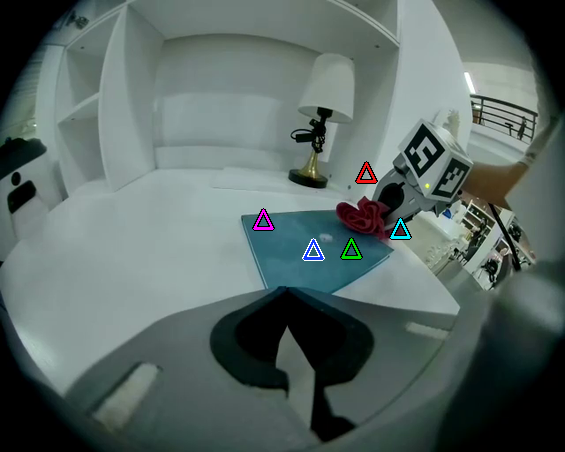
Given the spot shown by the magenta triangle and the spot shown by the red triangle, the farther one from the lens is the spot shown by the red triangle.
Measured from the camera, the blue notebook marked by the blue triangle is 16.5 cm away.
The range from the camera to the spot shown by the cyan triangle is 20.5 cm.
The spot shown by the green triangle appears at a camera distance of 17.9 cm.
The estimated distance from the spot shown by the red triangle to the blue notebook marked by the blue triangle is 32.6 cm.
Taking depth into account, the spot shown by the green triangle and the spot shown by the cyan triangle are 12.8 cm apart.
